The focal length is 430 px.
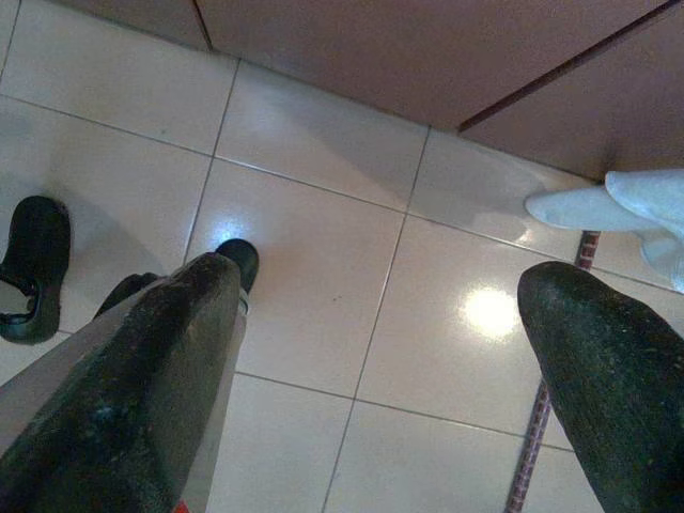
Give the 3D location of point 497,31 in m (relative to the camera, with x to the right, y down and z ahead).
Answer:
(0.130, -0.187, 0.361)

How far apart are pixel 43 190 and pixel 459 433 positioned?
74.2 cm

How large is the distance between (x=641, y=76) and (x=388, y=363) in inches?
19.79

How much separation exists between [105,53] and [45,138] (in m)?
0.15

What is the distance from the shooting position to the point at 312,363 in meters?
0.68

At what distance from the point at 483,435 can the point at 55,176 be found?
30.64 inches

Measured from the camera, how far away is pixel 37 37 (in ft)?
1.96

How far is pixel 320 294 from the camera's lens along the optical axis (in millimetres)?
671

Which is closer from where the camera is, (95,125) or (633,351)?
(633,351)

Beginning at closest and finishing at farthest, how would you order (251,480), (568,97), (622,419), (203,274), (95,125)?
(622,419)
(203,274)
(568,97)
(95,125)
(251,480)

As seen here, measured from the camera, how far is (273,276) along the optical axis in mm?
659

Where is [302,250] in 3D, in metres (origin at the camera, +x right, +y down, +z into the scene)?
(-0.062, -0.004, 0.662)

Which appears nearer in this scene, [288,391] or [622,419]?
[622,419]

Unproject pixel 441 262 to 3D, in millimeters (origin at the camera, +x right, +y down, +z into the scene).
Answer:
(159, 15, 694)

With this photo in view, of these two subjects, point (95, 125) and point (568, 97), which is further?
point (95, 125)

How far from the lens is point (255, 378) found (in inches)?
26.50

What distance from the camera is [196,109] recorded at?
24.53 inches

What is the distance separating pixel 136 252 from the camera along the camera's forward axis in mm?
629

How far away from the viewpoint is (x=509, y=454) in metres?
0.73

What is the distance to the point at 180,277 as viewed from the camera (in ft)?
0.27

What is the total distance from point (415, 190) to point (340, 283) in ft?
0.61

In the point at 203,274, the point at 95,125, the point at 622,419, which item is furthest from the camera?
the point at 95,125

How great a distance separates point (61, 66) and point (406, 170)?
0.52 metres
